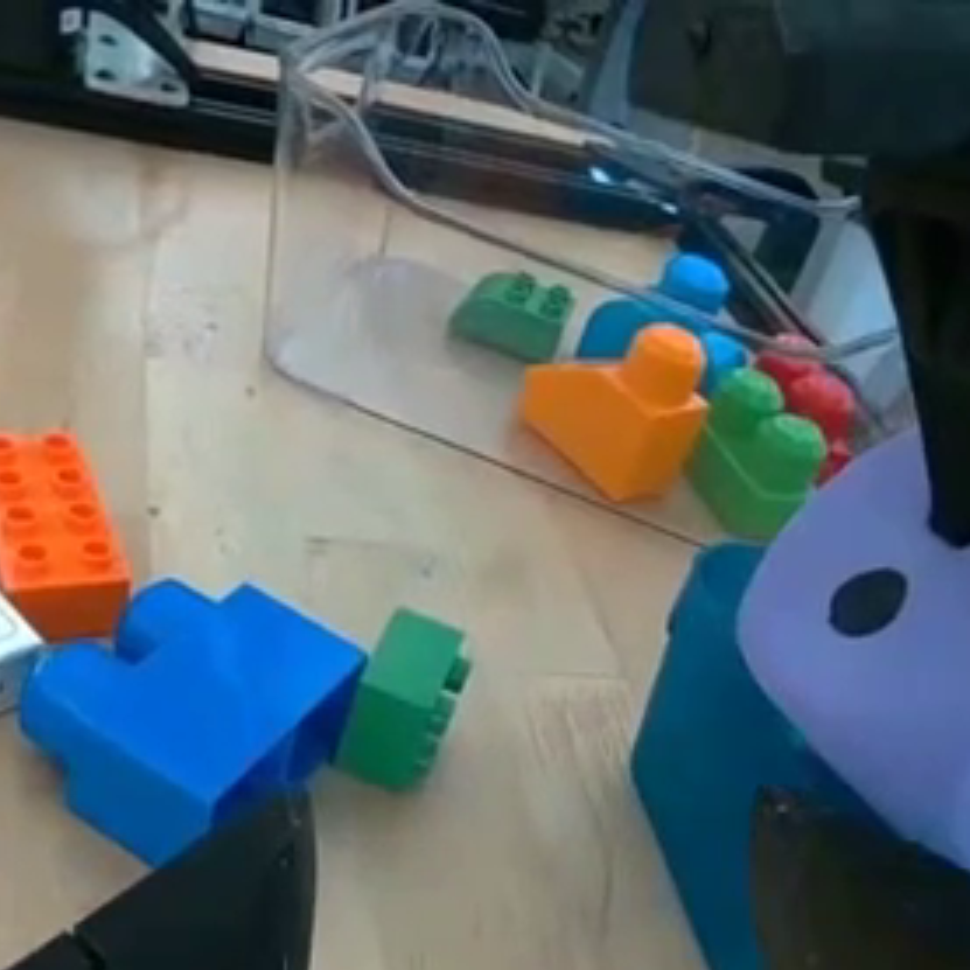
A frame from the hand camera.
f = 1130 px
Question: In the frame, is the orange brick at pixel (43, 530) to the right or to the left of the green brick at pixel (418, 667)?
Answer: left

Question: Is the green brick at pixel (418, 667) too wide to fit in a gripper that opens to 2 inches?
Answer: no

